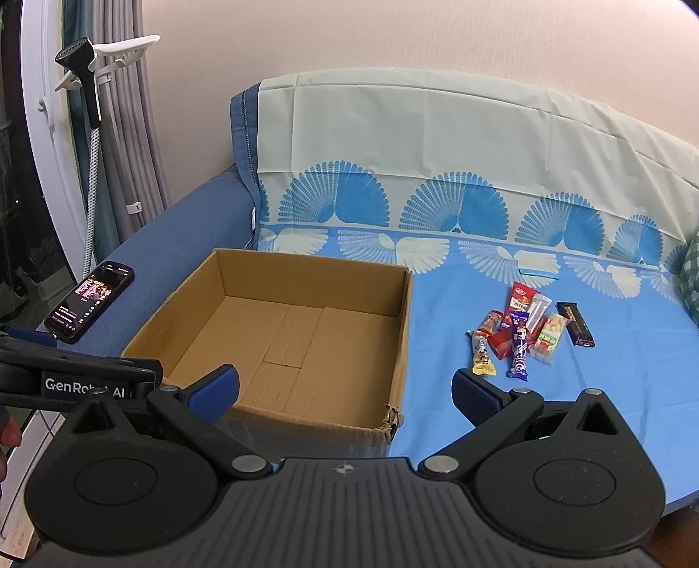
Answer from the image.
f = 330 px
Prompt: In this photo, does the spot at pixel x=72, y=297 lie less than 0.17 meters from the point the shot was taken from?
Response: No.

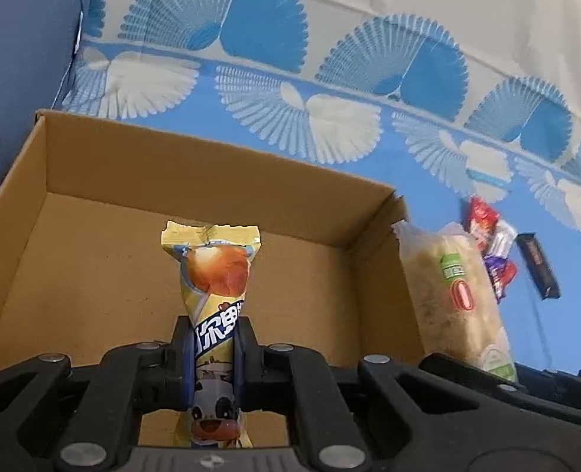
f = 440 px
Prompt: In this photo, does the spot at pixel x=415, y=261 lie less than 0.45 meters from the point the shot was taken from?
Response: Yes.

